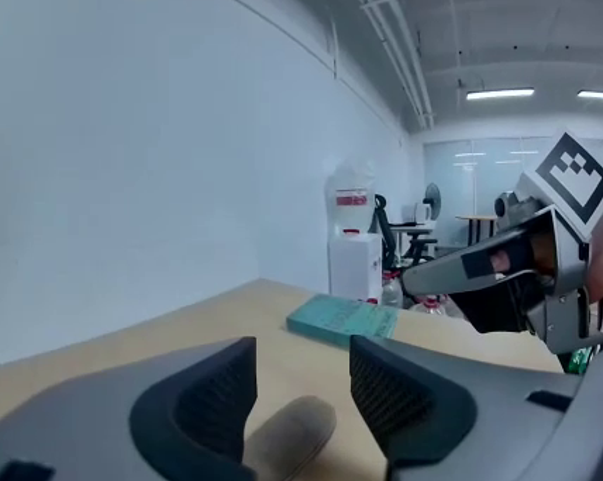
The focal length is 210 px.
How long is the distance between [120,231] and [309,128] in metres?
1.247

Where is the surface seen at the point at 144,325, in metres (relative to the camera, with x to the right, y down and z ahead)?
(-0.516, 0.284, 0.591)

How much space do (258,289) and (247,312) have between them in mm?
214

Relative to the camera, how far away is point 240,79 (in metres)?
0.872

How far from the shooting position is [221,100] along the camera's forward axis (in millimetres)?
809

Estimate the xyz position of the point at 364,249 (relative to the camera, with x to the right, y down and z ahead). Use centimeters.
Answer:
(43.1, 6.4, 143.7)

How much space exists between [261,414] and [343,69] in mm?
2566

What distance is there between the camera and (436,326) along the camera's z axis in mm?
510

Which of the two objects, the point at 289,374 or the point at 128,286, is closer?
the point at 289,374

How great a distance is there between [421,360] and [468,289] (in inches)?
4.43

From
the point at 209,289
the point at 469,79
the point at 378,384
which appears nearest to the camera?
the point at 378,384

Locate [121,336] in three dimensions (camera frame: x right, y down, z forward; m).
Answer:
(-0.548, 0.298, 0.514)

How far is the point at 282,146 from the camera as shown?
115.0cm

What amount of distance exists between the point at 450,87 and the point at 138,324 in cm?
706.7

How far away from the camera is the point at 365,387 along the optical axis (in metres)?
0.084

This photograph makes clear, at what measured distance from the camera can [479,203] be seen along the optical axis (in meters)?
4.186

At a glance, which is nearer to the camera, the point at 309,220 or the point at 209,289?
the point at 209,289

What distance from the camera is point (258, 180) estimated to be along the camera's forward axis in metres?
1.021

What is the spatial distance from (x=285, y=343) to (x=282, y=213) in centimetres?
78.5

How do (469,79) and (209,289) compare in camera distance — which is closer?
(209,289)

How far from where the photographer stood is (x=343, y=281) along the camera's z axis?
1560mm

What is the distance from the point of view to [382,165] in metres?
2.823

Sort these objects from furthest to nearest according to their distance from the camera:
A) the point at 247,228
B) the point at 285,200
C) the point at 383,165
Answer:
the point at 383,165 > the point at 285,200 > the point at 247,228
